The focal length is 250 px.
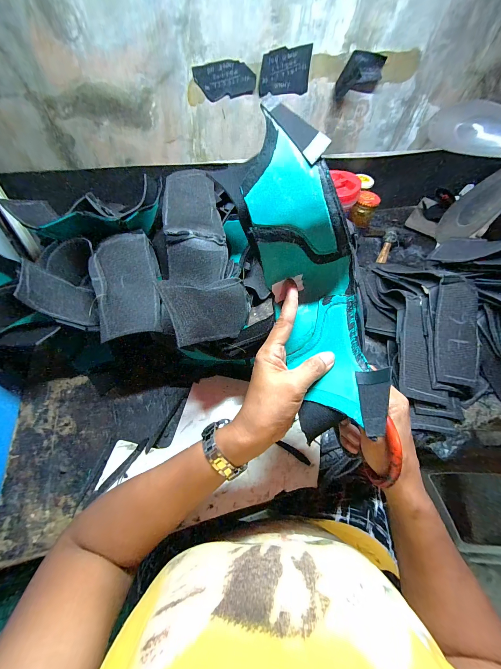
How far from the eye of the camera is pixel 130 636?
0.188 metres

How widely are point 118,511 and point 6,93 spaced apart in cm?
69.5

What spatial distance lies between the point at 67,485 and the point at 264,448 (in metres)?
0.318

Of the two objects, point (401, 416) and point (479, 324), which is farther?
point (479, 324)

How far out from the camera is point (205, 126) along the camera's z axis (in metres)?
0.552

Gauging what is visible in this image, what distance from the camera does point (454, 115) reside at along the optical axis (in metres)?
0.471

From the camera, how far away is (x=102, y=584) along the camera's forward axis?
22.1 cm

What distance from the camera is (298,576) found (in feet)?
0.699

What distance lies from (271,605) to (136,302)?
0.365 m

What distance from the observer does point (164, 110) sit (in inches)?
20.12

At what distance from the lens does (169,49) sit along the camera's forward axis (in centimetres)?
44.6

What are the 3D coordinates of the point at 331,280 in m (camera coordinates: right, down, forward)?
(0.087, -0.058, 0.272)

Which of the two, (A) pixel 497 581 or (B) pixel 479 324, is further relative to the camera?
(A) pixel 497 581

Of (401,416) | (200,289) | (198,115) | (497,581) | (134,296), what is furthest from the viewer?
(497,581)

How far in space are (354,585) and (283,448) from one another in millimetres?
181

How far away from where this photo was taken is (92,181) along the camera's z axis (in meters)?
0.573

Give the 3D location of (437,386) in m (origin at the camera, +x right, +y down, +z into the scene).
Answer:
(0.317, 0.088, 0.427)

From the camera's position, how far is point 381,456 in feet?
0.774

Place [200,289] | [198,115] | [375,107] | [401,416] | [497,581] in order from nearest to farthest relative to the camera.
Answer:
[401,416]
[200,289]
[198,115]
[375,107]
[497,581]

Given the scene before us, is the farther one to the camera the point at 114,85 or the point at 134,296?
the point at 114,85

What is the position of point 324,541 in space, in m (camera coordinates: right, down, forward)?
(0.074, 0.207, 0.253)

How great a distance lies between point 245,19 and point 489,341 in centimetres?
71.3

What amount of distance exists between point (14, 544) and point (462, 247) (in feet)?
2.839
